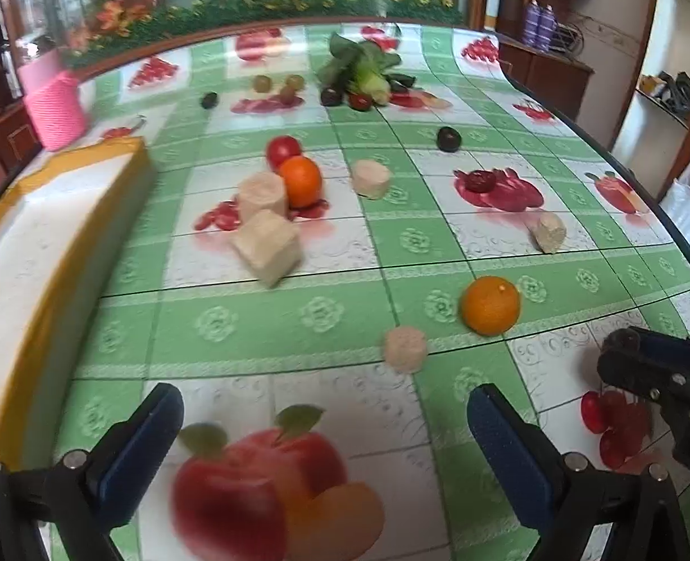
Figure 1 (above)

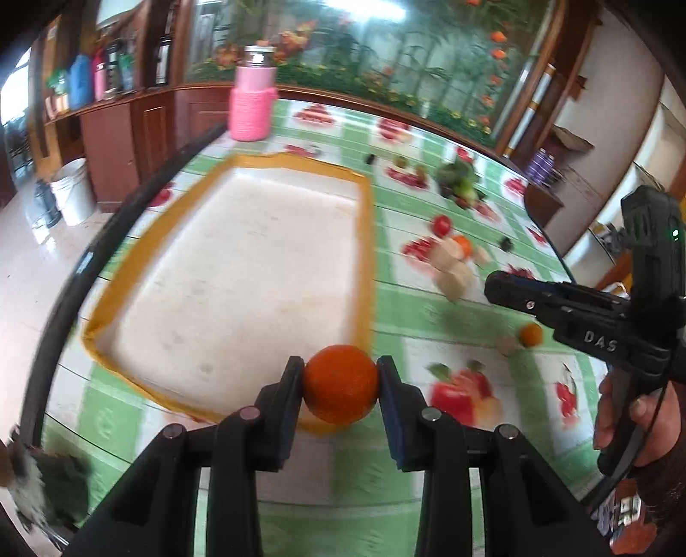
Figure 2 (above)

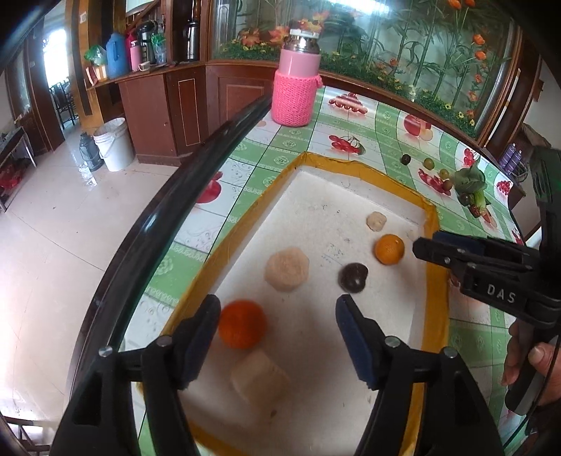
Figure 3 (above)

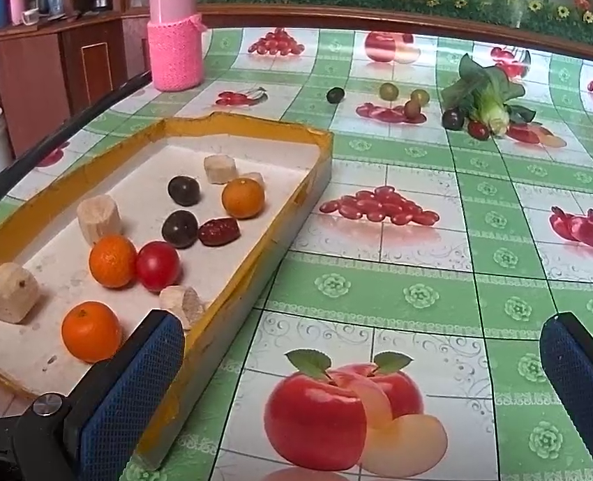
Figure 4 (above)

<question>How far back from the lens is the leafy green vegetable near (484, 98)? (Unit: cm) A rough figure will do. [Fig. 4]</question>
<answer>Measured from the camera, the leafy green vegetable near (484, 98) is 46cm away.</answer>
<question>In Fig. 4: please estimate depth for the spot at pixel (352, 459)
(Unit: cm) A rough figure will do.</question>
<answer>The spot at pixel (352, 459) lies at roughly 18cm from the camera.</answer>
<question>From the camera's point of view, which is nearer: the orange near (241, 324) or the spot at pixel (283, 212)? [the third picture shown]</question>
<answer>In the depth comparison of the orange near (241, 324) and the spot at pixel (283, 212), the closer one is the orange near (241, 324).</answer>
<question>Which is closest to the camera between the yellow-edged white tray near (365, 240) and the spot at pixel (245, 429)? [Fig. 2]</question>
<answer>Of the spot at pixel (245, 429) and the yellow-edged white tray near (365, 240), the one nearer the lens is the spot at pixel (245, 429).</answer>
